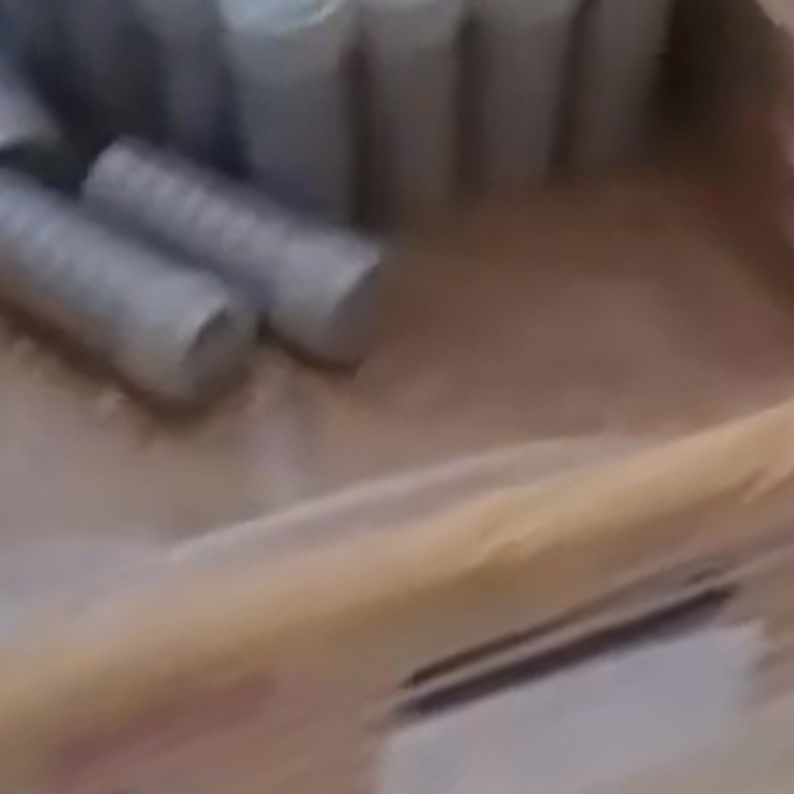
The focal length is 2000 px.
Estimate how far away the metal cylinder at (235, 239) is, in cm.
50.8
